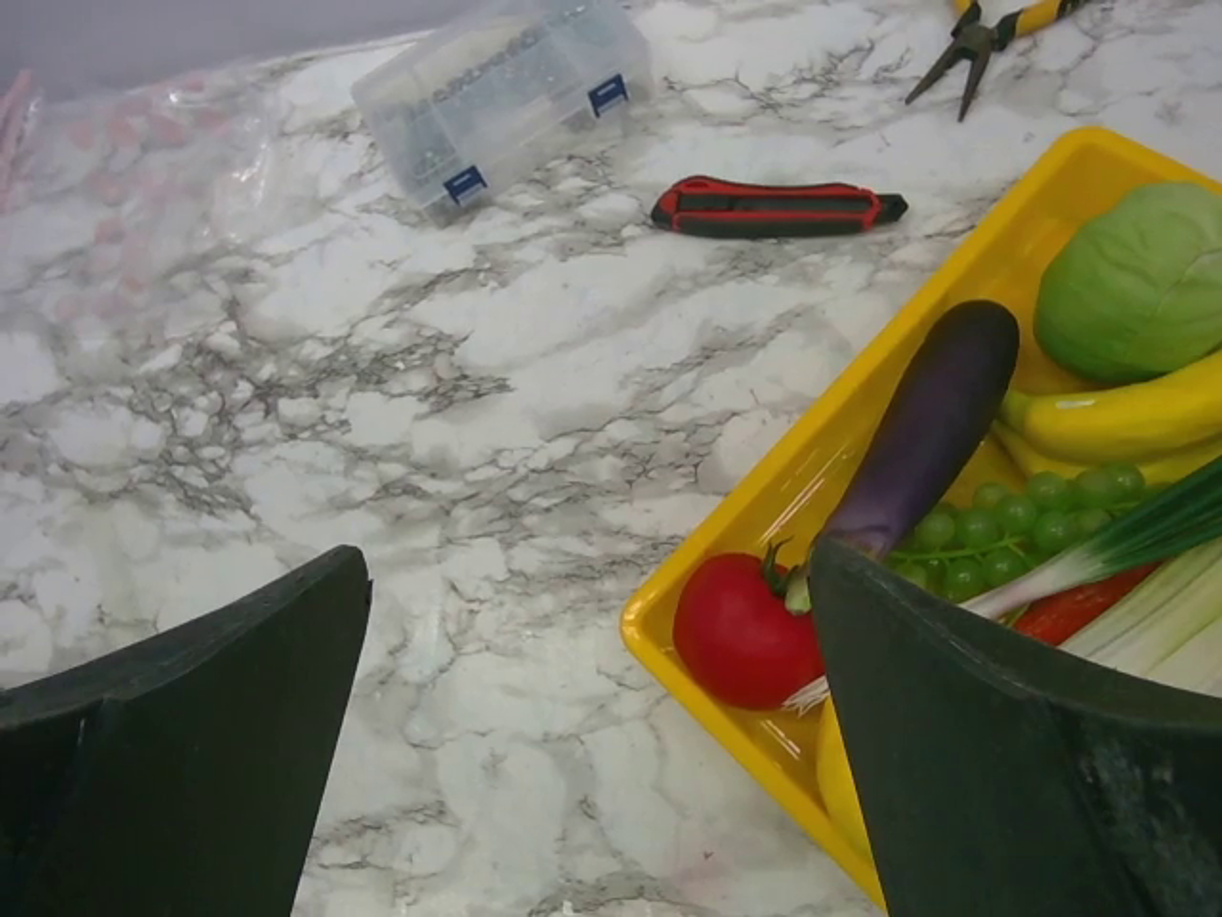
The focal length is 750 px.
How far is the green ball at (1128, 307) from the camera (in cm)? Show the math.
Physical span ≈ 9.0 cm
Edges: (1128, 193), (1128, 383)
Apparent span = 383 - 193 = 190 px
Depth = focal length * physical span / apparent span = 750 * 9.0 / 190 = 35.5 cm
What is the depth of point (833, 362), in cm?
45.7
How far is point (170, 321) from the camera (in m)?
0.602
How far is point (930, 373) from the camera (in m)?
0.379
